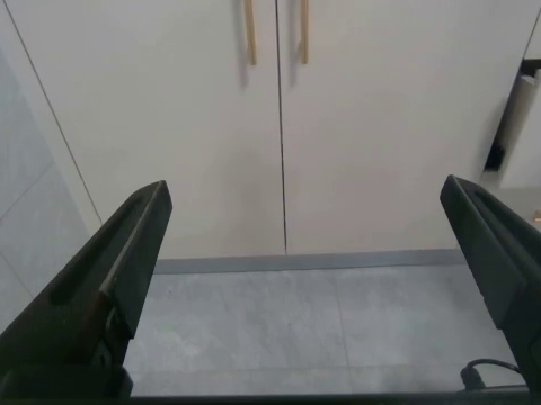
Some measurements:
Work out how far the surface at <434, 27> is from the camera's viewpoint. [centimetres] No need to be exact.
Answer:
57 cm
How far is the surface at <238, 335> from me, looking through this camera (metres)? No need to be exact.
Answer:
0.88 m
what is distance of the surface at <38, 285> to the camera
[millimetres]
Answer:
672 mm
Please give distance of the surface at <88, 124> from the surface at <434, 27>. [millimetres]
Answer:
619 mm
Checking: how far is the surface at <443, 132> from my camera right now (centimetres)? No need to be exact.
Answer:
69 cm
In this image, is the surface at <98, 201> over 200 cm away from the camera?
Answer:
no
